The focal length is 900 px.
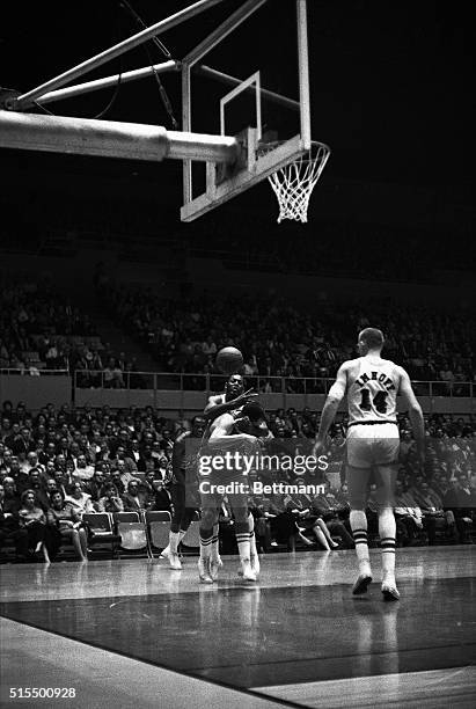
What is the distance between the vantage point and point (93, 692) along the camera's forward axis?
3682 millimetres

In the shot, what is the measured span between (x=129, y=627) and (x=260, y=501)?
970 centimetres

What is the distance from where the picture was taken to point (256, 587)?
7.98 m

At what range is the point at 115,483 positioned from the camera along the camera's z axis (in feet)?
51.0

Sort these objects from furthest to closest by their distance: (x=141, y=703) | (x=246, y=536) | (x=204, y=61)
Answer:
1. (x=204, y=61)
2. (x=246, y=536)
3. (x=141, y=703)

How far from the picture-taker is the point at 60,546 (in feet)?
44.0

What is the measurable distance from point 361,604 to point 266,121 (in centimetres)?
461

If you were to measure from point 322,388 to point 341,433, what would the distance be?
170 inches

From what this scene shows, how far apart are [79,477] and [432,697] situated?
12.6 m

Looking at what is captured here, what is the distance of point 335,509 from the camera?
50.3 feet

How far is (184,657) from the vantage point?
4.44m

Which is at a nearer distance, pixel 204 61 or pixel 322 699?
pixel 322 699

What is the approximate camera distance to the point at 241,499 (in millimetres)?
8359

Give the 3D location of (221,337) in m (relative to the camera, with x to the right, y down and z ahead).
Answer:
(-0.46, -0.48, 25.56)

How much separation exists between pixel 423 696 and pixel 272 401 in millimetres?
19200

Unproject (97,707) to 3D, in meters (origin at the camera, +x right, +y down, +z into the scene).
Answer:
(-0.53, 1.33, 3.40)

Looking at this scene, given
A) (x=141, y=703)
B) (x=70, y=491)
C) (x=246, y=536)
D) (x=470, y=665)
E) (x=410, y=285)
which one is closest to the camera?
(x=141, y=703)

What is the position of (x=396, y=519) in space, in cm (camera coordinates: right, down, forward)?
(281, 292, 1598)

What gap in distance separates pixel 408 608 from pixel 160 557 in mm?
7570

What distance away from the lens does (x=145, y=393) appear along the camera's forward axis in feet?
72.8

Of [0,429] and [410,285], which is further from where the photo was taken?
[410,285]

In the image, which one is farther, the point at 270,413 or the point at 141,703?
the point at 270,413

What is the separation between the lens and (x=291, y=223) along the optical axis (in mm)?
31484
